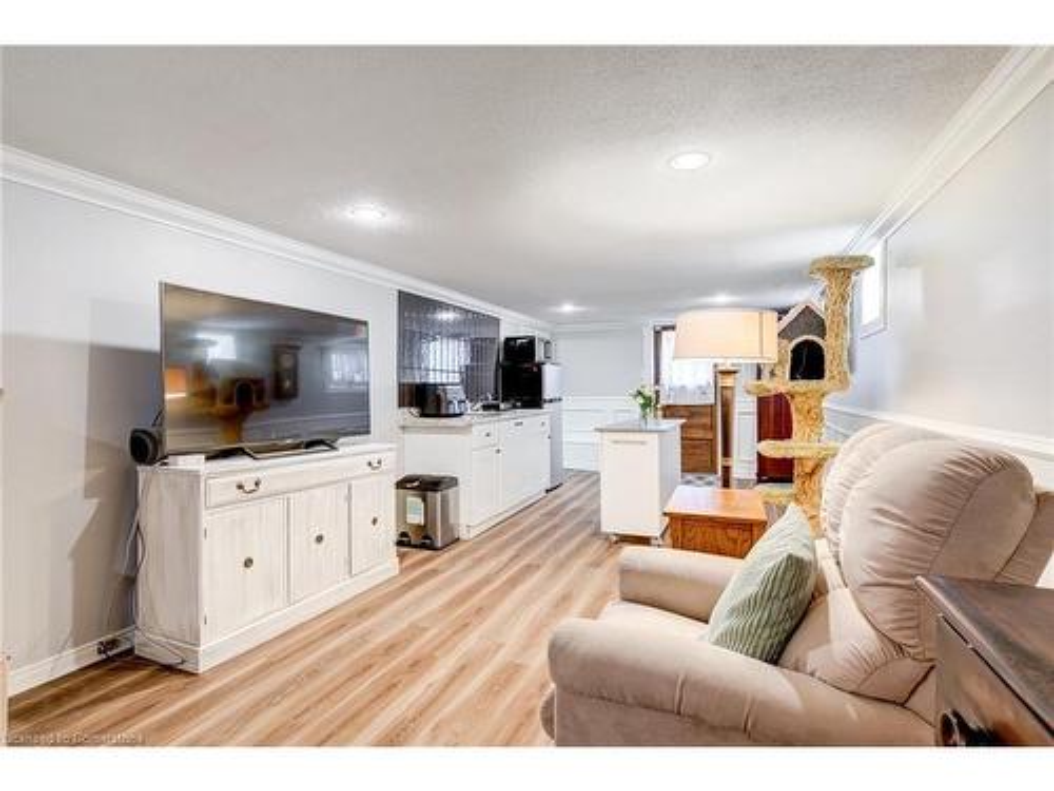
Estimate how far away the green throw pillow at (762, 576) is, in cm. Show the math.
Endpoints: (802, 508), (720, 647)
Physical size ≈ 37.4 cm
Size in the image = √((802 - 720)² + (647 - 508)²) = 161 px
Focal length ≈ 510 px
Distance from the camera = focal length · physical size / size in the image = 510 · 37.4 / 161 = 118.5 cm
